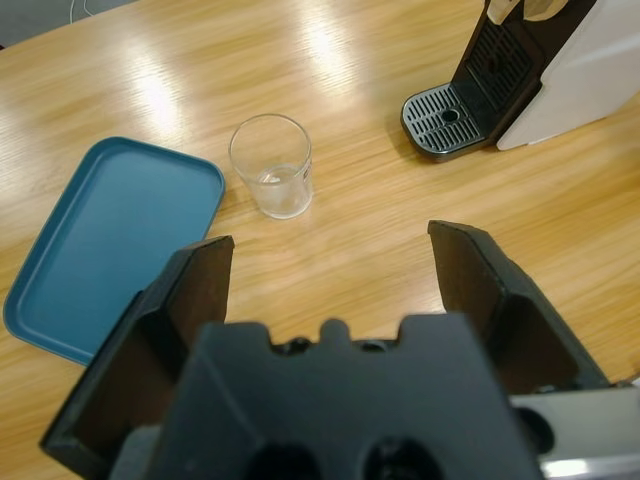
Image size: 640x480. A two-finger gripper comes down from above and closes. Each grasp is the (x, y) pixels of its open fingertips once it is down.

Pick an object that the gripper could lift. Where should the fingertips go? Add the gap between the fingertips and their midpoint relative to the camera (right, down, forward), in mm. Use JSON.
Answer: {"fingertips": [[228, 170], [318, 147]], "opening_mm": 90, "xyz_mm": [-52, -97, 288]}

